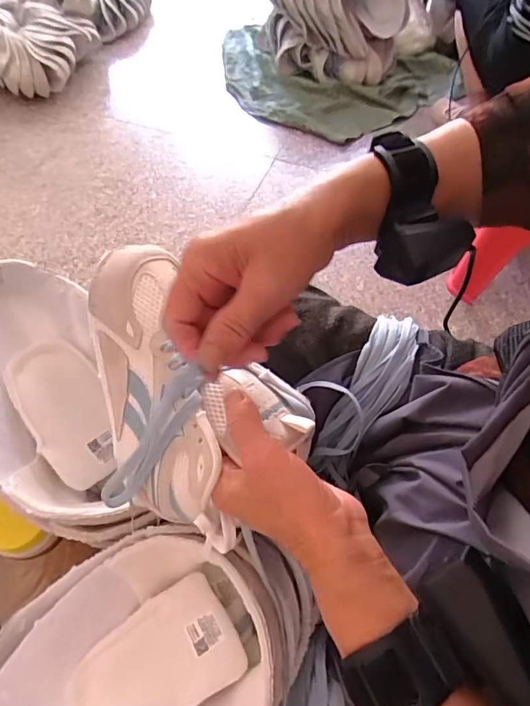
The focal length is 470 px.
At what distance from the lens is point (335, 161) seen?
52.13 inches

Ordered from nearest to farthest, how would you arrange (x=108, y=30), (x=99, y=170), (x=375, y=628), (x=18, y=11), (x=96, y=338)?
(x=375, y=628) < (x=96, y=338) < (x=99, y=170) < (x=18, y=11) < (x=108, y=30)

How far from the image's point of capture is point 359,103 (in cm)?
144.1

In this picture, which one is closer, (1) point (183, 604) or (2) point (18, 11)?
(1) point (183, 604)

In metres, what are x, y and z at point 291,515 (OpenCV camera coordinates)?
(0.015, 0.089, 0.255)

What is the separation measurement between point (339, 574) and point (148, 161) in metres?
1.29

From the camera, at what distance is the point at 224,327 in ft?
0.86

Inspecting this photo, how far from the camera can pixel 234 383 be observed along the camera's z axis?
0.33 m

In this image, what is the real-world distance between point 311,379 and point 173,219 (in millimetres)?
846

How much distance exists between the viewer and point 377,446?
1.354 ft

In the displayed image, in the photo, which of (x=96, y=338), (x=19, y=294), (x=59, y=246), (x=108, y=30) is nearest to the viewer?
(x=96, y=338)

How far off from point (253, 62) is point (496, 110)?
1548 mm

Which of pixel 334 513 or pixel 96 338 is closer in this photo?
pixel 334 513

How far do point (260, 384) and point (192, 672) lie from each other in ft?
0.71

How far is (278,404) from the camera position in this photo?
330 millimetres

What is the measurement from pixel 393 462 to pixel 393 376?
80 mm

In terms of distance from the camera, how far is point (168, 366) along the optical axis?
327 millimetres

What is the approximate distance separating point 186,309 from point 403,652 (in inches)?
8.13

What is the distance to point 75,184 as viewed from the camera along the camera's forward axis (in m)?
1.24

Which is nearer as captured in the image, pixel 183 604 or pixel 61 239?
pixel 183 604

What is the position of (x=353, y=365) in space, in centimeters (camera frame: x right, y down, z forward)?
(8.3, 1.2, 43.0)

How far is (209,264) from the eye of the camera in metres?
0.26

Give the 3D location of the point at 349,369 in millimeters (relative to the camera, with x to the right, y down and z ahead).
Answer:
(79, 16, 429)
